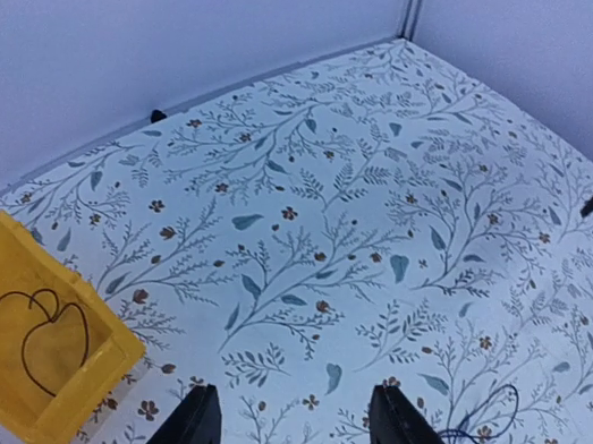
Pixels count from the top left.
required lateral move for the yellow bin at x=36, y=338:
Left.
the yellow bin along-axis offset from fingertips:
5.6 inches.
